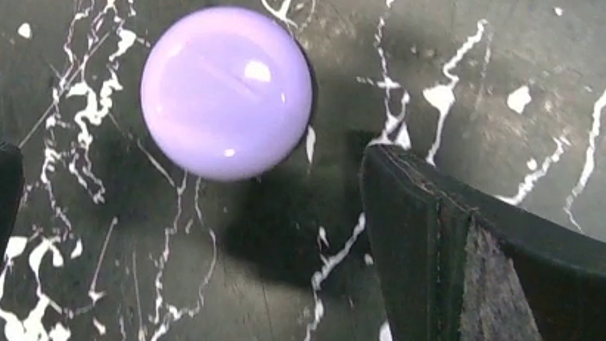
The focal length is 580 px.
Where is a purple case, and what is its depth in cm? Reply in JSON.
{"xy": [227, 92], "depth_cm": 15.9}
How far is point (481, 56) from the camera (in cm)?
16.3
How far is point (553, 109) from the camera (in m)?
0.158
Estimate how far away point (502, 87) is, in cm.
16.1
